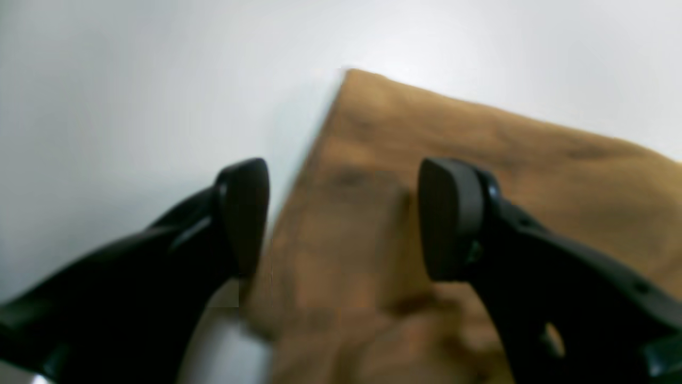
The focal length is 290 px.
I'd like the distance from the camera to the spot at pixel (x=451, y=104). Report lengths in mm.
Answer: 142 mm
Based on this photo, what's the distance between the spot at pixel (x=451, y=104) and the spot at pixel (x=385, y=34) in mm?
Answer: 51 mm
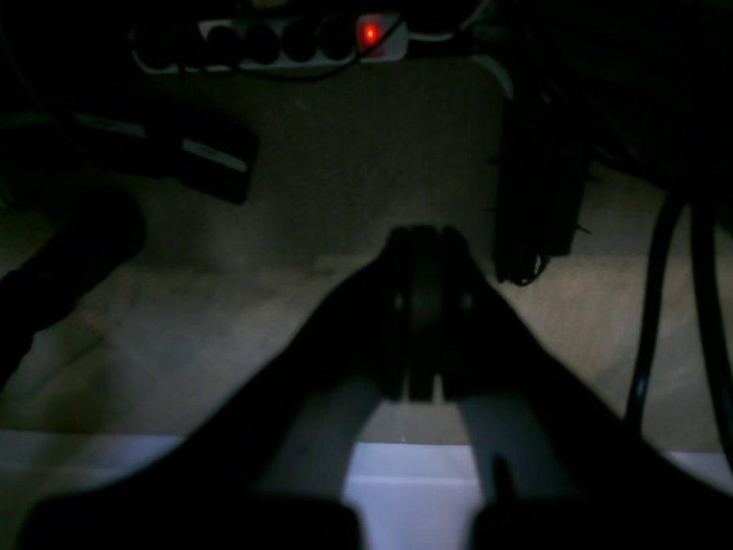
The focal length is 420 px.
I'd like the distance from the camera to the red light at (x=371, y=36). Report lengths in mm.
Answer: 416 mm
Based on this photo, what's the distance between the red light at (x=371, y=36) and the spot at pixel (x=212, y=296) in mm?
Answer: 521 mm
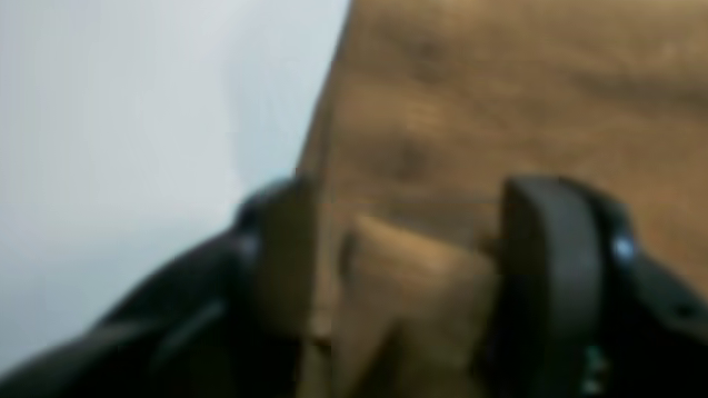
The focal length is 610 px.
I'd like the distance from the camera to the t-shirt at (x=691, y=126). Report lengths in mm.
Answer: 125 mm
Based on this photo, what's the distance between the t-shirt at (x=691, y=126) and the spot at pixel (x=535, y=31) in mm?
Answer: 40 mm
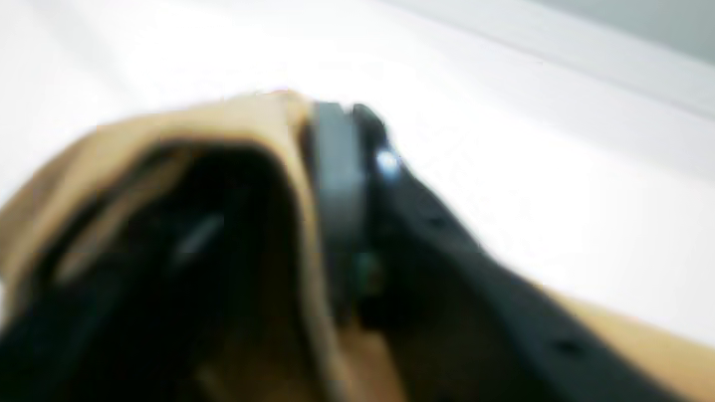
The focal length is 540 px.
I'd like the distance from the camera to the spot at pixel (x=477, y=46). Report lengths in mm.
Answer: 441 mm
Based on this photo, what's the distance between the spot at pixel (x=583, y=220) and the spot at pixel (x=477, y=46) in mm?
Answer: 158 mm
